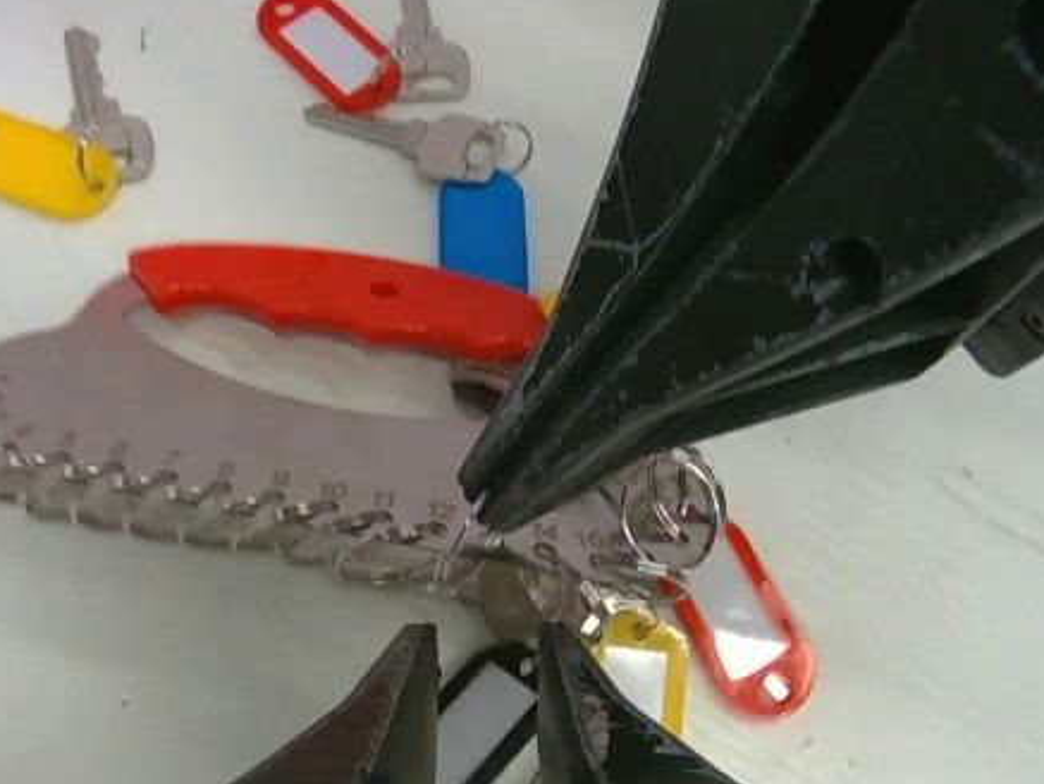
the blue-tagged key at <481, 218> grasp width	22 mm
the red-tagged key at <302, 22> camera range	254 mm
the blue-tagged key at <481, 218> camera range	236 mm
